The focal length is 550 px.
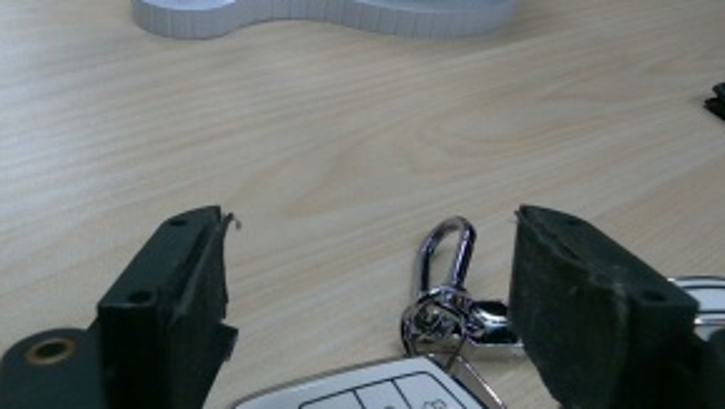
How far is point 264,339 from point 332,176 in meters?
0.076

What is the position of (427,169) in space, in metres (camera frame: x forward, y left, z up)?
(0.220, -0.026, 0.014)

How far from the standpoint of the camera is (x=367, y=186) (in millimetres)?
206

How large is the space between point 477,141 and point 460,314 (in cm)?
11.3

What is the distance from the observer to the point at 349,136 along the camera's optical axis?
0.228 metres

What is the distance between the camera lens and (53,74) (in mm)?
227

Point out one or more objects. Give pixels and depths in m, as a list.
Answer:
- metal clip (432, 319): 0.149 m

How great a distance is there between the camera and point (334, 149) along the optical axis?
8.63 inches

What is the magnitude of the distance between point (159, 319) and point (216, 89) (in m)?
0.190

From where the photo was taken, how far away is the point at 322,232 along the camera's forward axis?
0.604 feet

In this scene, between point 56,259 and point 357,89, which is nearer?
point 56,259

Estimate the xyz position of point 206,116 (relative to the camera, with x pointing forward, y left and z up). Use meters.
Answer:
(0.222, 0.064, 0.036)

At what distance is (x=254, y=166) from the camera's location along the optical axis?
0.666 ft

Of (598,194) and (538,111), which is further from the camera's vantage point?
(538,111)

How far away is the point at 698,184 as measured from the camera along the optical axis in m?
0.242

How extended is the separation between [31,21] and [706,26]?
42.1 cm

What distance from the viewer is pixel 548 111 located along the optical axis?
0.880ft
